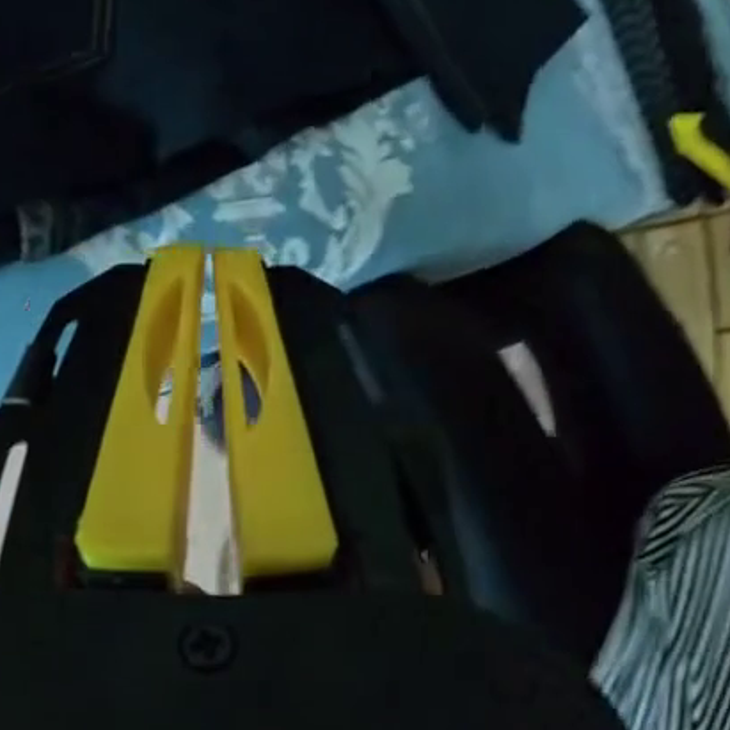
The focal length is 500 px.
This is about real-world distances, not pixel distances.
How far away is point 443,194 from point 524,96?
251mm

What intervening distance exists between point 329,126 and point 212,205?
0.509 feet

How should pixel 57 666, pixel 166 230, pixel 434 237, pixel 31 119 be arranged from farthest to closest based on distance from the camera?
1. pixel 434 237
2. pixel 166 230
3. pixel 31 119
4. pixel 57 666

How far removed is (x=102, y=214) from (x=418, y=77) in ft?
1.348

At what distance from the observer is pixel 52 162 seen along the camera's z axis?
0.841 ft

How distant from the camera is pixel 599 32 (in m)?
0.879

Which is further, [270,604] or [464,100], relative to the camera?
[464,100]

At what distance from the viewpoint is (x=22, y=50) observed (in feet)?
0.755

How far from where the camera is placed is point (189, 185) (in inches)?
13.22

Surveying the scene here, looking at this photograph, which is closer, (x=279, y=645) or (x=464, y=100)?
(x=279, y=645)

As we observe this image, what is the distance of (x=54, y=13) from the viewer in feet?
0.788

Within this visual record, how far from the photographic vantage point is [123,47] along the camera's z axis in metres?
0.279

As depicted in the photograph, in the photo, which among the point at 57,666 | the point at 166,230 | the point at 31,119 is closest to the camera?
the point at 57,666

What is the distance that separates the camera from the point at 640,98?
951 mm

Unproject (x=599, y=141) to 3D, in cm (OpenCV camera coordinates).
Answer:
(44.6, -37.0, 81.7)

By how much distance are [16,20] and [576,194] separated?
2.553 feet

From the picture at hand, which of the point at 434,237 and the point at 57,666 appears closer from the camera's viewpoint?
the point at 57,666

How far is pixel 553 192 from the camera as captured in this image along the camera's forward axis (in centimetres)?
70.3

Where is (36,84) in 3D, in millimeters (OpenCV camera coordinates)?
(-210, -184, 242)

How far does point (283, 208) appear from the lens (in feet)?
1.326

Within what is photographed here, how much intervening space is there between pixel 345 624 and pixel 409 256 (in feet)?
1.624

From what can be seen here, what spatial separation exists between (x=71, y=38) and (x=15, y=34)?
0.138ft

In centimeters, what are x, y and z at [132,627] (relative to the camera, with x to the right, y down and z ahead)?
(-2.5, 3.2, 5.1)
